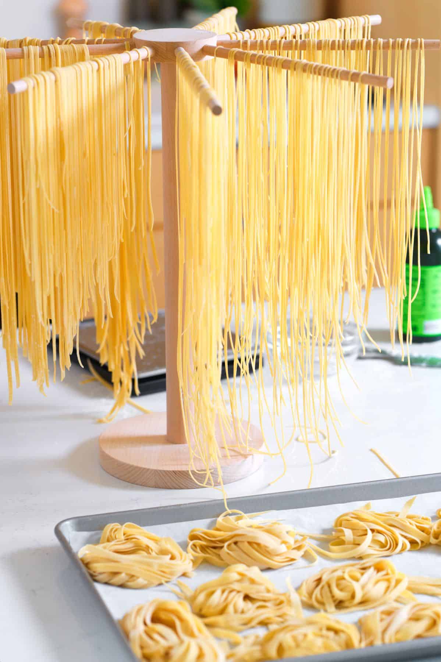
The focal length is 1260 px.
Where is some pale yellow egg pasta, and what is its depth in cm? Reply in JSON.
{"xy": [247, 542], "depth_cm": 107.8}
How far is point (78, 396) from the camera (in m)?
1.445
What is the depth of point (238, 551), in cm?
107.5
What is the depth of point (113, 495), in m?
1.211
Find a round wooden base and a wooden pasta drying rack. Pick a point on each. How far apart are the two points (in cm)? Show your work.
Round wooden base: at (163, 456), depth ≈ 124.4 cm
Wooden pasta drying rack: at (165, 432), depth ≈ 129.1 cm
Difference in the image plane ≈ 2.0 cm
Depth difference = 129.1 - 124.4 = 4.7 cm
Straight-line distance = √(difference in the image plane² + depth difference²) = √(2.0² + 4.7²) = 5.1 cm
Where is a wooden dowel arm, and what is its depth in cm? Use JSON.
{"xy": [301, 64], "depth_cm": 107.0}
